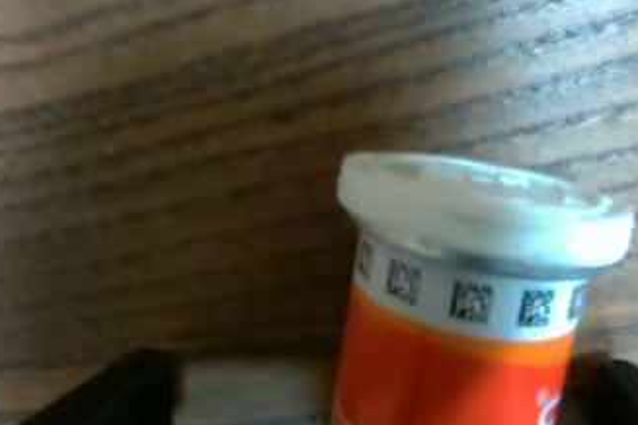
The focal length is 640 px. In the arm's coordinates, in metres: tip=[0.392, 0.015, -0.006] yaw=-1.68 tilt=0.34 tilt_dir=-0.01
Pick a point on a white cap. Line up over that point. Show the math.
White cap: at (477, 207)
Going straight down, the gripper lands at: (374, 384)
Error right in the picture: about 0.012 m
Error up in the picture: about 0.032 m
Picture right, in the arm's axes = (cos(yaw), sin(yaw)) = (cos(-1.68), sin(-1.68)) = (-0.109, -0.994)
Picture up, in the arm's axes = (-sin(yaw), cos(yaw)) = (0.994, -0.109)
Move = error right * picture right + error up * picture up = 0.012 * (-0.109, -0.994) + 0.032 * (0.994, -0.109) = (0.031, -0.015) m
Target = tip + move = (0.392, 0.015) + (0.031, -0.015) = (0.423, 0.000) m
Distance to move = sqrt(0.031^2 + (-0.015)^2) = 0.034 m
Lined up before the move (within 0.02 m)? 0.034 >= 0.02, so no
